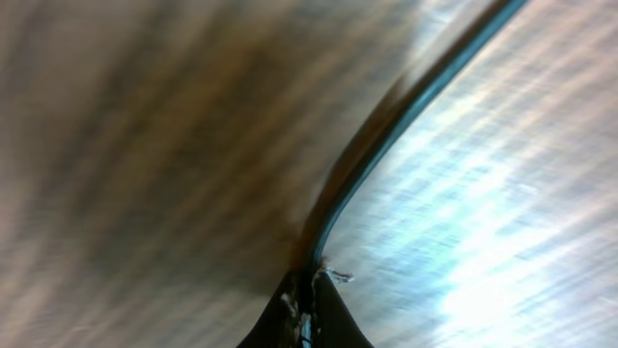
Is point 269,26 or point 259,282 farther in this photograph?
point 259,282

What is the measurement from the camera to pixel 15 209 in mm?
84

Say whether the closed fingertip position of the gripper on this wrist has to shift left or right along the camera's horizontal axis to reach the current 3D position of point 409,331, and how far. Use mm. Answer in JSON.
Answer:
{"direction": "right", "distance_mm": 34}

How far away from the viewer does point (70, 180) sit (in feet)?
0.264

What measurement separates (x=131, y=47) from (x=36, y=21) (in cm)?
1.9

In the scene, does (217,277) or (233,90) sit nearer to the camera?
(233,90)

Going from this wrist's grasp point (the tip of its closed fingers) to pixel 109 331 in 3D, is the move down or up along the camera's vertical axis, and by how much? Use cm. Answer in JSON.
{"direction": "down", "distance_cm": 1.8}

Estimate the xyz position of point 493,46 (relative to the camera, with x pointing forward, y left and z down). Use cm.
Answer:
(6.9, -4.1, -2.8)

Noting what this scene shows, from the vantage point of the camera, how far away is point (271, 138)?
0.253 feet

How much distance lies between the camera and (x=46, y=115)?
0.074 m

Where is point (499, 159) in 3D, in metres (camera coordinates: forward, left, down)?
(0.080, -0.049, -0.004)

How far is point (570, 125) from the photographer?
0.251 ft

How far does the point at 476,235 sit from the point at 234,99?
0.076 metres

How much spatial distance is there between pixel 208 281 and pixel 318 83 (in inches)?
2.62

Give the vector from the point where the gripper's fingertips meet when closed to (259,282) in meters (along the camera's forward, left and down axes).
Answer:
(0.000, 0.015, -0.001)

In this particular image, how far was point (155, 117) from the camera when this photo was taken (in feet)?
0.244

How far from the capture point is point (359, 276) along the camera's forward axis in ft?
0.311

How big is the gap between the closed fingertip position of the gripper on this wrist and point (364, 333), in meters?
0.029

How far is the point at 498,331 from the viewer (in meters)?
0.105

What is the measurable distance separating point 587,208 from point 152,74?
0.118 metres

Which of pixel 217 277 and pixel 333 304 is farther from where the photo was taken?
pixel 217 277

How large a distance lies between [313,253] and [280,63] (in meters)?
0.053

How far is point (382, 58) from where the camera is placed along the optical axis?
0.070 metres

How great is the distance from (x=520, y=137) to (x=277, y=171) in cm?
6.2

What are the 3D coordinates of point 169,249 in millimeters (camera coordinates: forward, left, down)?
(90, 40, 22)
